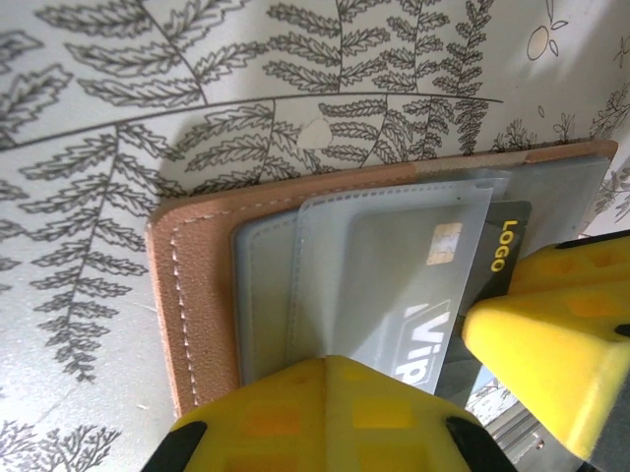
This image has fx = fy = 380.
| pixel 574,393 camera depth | 8.7 cm |
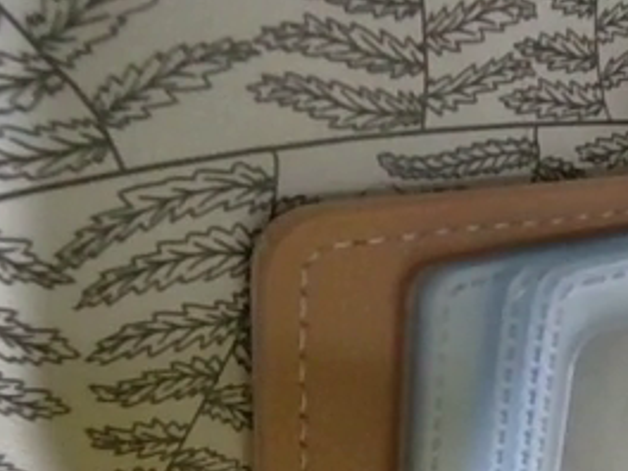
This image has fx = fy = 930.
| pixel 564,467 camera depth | 8.3 cm |
